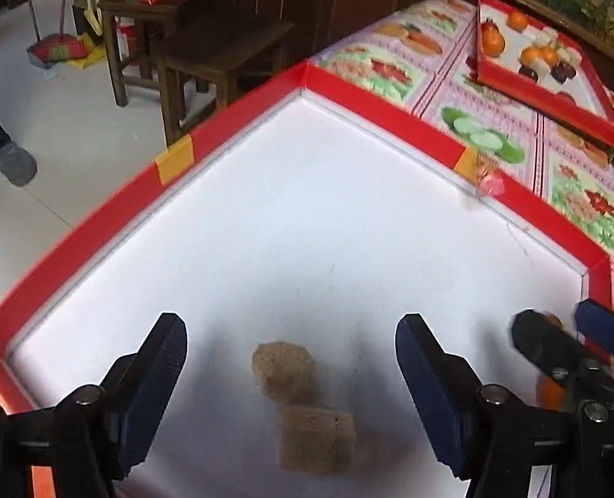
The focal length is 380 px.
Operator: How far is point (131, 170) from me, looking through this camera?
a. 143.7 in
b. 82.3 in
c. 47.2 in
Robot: c. 47.2 in
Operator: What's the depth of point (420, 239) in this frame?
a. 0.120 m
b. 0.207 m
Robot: b. 0.207 m
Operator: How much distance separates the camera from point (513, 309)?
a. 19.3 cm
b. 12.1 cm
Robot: a. 19.3 cm
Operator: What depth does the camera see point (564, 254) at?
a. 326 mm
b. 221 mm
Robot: b. 221 mm
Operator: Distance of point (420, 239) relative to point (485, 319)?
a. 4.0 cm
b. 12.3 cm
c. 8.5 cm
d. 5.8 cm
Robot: d. 5.8 cm
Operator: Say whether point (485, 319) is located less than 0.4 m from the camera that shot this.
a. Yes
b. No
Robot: a. Yes
